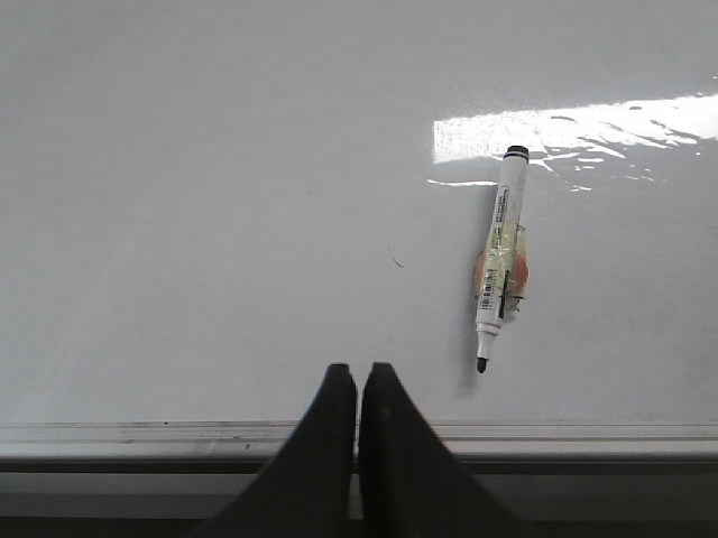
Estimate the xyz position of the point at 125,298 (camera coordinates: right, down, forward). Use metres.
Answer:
(-0.148, 0.033, 0.351)

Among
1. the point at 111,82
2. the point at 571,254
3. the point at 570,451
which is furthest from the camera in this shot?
the point at 111,82

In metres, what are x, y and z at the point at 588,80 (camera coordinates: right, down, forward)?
(0.158, -0.116, 0.387)

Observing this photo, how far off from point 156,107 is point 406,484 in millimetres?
384

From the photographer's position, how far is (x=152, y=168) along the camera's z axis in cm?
38.2

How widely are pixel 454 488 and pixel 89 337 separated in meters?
0.325

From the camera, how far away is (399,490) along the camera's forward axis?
0.232 feet

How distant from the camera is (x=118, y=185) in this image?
1.242ft

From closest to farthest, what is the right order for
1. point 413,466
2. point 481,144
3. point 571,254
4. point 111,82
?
point 413,466 → point 571,254 → point 481,144 → point 111,82

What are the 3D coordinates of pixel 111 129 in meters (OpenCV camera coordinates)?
(-0.176, -0.083, 0.394)

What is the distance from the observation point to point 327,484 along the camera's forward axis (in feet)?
0.234

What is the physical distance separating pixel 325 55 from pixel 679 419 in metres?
0.326

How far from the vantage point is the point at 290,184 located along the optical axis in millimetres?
373

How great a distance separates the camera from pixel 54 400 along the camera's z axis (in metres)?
0.331

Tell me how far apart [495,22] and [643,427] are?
0.287 m

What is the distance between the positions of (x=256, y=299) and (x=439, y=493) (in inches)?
11.23

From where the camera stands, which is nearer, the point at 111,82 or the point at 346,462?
the point at 346,462

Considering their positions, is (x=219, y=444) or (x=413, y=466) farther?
(x=219, y=444)

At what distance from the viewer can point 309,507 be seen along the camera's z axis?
2.60 inches

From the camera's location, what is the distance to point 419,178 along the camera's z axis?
0.369 meters

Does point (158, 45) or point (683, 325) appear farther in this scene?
point (158, 45)

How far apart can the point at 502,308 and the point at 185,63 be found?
28.7 centimetres

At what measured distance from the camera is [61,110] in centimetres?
40.2
